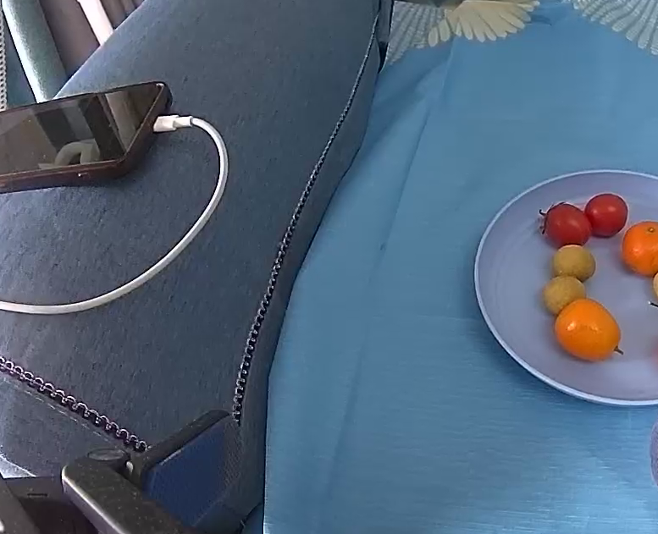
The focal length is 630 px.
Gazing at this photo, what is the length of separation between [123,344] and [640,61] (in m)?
0.527

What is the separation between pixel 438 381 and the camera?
380mm

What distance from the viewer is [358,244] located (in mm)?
453

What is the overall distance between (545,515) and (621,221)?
21.6 centimetres

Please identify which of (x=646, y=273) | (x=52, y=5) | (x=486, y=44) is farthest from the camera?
(x=52, y=5)

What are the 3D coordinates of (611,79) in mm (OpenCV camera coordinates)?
(260, -180, 533)

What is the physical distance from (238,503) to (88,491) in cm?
26.5

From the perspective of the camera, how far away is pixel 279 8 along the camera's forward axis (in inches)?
19.06

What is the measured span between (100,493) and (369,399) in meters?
0.308

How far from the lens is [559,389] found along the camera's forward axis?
0.333 metres

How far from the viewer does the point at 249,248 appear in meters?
0.401

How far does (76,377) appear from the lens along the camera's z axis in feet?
0.922

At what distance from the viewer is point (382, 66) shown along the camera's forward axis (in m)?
0.658

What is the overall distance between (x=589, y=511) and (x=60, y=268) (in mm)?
309

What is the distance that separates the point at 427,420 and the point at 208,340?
136 millimetres

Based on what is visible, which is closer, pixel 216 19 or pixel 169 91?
pixel 169 91

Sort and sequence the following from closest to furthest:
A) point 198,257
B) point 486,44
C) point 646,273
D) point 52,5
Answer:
point 198,257, point 646,273, point 486,44, point 52,5

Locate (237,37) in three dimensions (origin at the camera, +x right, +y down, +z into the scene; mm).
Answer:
(-73, -168, 445)

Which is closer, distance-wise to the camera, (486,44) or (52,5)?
(486,44)

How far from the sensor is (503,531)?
1.022 feet

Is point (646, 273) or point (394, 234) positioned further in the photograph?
point (394, 234)

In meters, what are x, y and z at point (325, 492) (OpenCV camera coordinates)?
(-0.005, 0.126, 0.340)

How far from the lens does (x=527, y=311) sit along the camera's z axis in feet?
1.282
